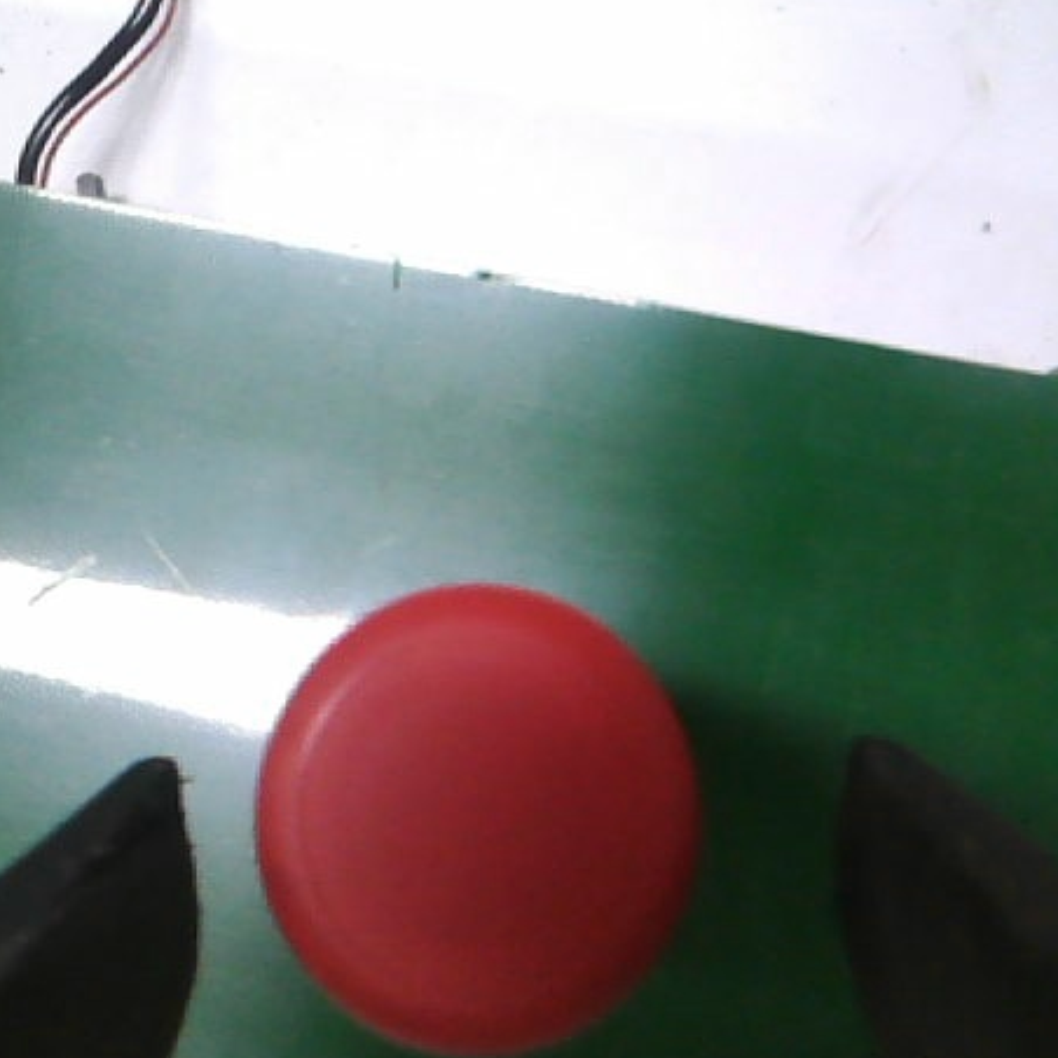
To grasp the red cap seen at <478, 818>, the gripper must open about 41 millimeters.
